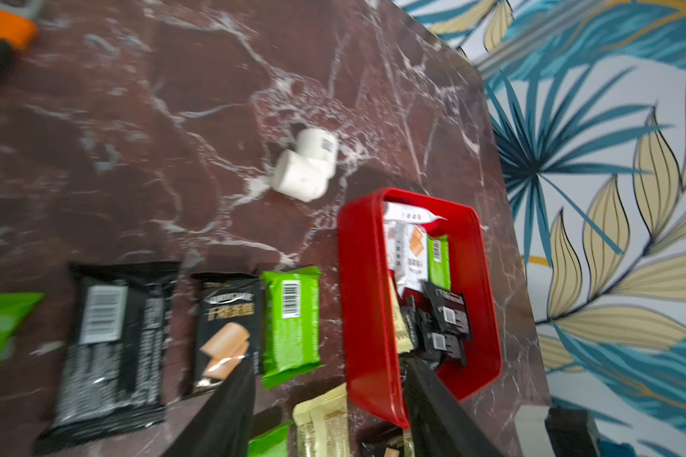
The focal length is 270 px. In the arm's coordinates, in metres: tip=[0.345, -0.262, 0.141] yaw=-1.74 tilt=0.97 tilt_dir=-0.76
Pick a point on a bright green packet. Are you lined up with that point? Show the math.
Bright green packet: at (262, 446)
Spot straight below the gripper: (225, 342)
Offset right in the picture ≈ 0.033 m
Offset up in the picture ≈ -0.063 m
Picture right, in the arm's axes = (cos(yaw), sin(yaw)) = (cos(-1.74), sin(-1.74)) = (-0.168, -0.986)
Picture up, in the arm's axes = (-sin(yaw), cos(yaw)) = (0.986, -0.168)
Move = offset right × picture right + offset up × picture up = 0.033 × (-0.168, -0.986) + (-0.063) × (0.986, -0.168) = (-0.068, -0.022) m
Goal = tip + move = (0.345, -0.262) + (-0.068, -0.022) = (0.277, -0.284) m
Length of the move = √((-0.068)² + (-0.022)²) = 0.071 m
Lined up (within 0.02 m)? 0.071 ≥ 0.02, so no
